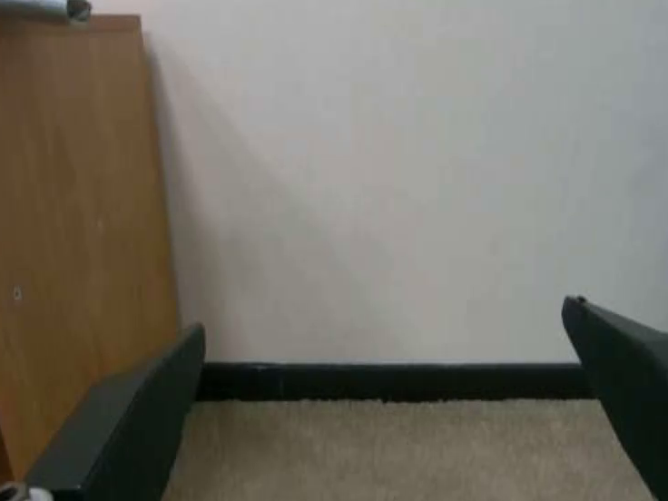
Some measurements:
the spot at (466, 41) or the spot at (154, 407) nearer camera ... spot at (154, 407)
the spot at (154, 407) / the spot at (260, 459) distance (millimetres) ... 576
the spot at (163, 259) distance from lens (millimetres) ... 642
